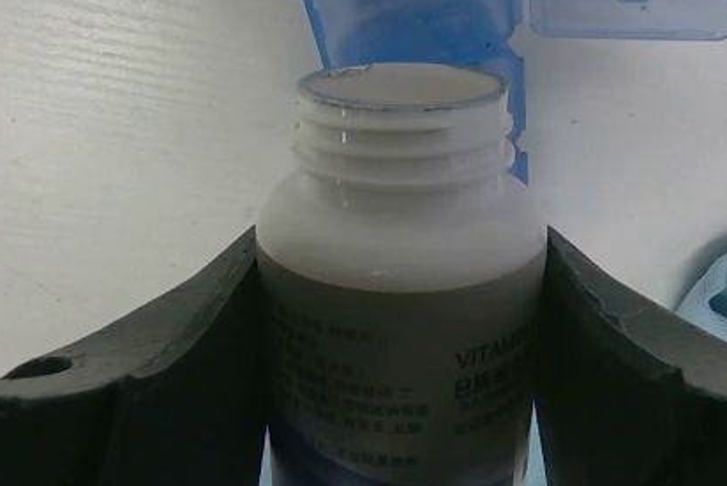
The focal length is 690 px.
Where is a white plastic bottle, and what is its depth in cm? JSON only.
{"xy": [403, 243], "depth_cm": 9.8}
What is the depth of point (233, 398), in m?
0.10
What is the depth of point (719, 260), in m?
0.24
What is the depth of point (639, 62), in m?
0.18
